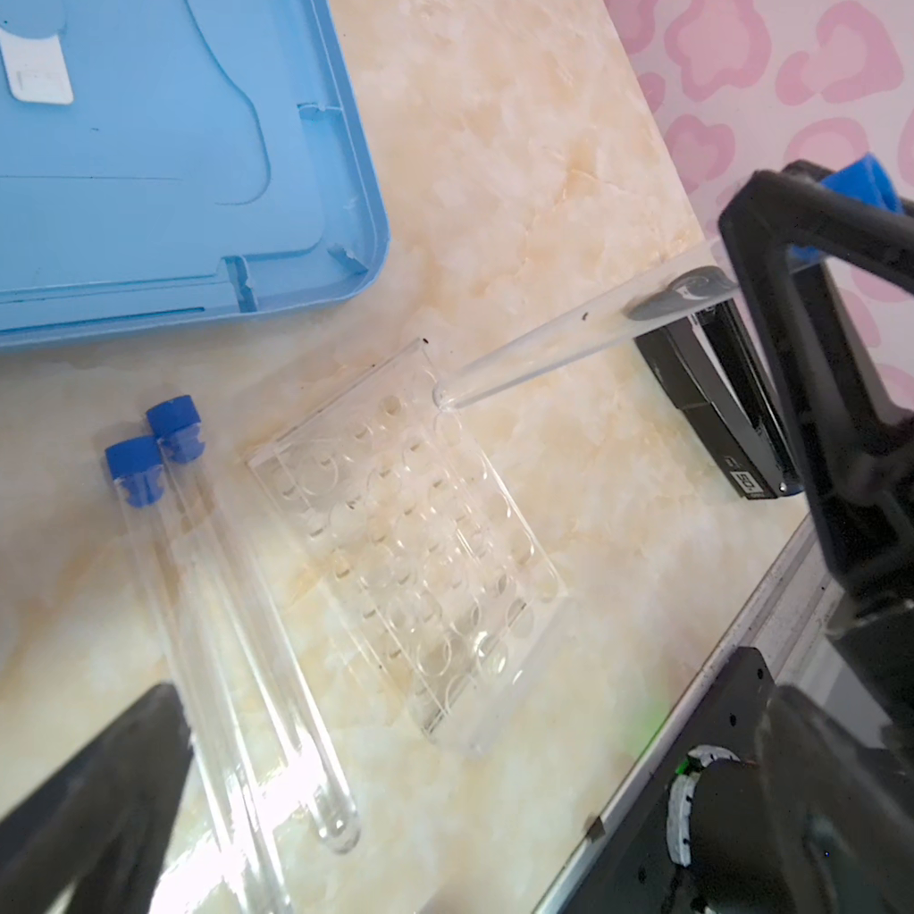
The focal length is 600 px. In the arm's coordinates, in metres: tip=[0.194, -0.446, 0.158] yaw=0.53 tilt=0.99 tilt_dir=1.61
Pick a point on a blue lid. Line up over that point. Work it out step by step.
Blue lid: at (177, 424)
Where the gripper would land: (206, 670)
Gap right in the picture ≈ -0.024 m
Gap up in the picture ≈ 0.074 m
Picture right, in the arm's axes = (cos(yaw), sin(yaw)) = (cos(0.53), sin(0.53)) = (0.863, 0.506)
Picture up, in the arm's axes = (-sin(yaw), cos(yaw)) = (-0.506, 0.863)
Move = gap right * picture right + gap up * picture up = -0.024 * (0.863, 0.506) + 0.074 * (-0.506, 0.863) = (-0.058, 0.052) m
Goal = tip + move = (0.194, -0.446) + (-0.058, 0.052) = (0.136, -0.394) m
Length of the move = sqrt((-0.058)^2 + 0.052^2) = 0.078 m
Lined up before the move (within 0.02 m)? 0.078 >= 0.02, so no
